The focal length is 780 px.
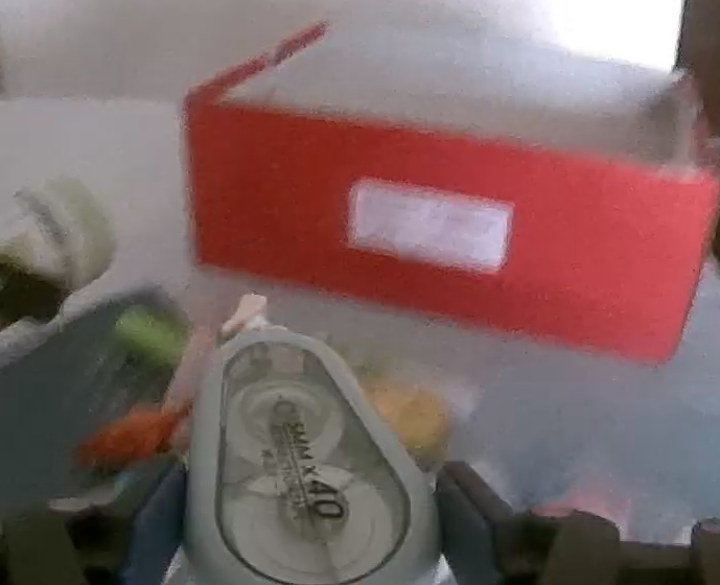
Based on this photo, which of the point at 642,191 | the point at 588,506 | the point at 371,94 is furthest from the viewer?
the point at 371,94

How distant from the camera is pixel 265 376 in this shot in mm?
171

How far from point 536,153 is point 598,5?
3.428 feet

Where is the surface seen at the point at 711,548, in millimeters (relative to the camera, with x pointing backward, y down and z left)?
(-89, 33, -46)

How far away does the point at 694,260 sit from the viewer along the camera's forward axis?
1.131ft

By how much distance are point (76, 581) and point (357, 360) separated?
30.2cm

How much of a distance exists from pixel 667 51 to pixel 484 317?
1085 mm

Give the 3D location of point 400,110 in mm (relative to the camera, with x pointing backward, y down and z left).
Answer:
(-567, -135, -31)

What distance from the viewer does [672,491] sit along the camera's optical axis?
1.022 feet

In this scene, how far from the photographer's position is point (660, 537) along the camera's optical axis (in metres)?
0.29

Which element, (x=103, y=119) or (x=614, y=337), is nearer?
(x=614, y=337)

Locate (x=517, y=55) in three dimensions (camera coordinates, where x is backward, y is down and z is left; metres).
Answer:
(-0.519, -0.165, -0.111)

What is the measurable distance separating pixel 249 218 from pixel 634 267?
203mm

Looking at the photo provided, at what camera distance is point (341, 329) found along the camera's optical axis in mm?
407

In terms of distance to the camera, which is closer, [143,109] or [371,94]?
[371,94]

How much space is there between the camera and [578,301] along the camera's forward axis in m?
0.38

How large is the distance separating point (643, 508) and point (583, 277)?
117 millimetres

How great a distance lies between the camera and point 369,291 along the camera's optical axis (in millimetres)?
416

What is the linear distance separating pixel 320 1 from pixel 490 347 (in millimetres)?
1017

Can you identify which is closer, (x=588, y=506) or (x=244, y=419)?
(x=244, y=419)

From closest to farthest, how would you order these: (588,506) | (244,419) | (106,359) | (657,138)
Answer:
1. (244,419)
2. (588,506)
3. (106,359)
4. (657,138)

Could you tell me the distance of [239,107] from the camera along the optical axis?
0.38m

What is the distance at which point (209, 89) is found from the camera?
441 mm
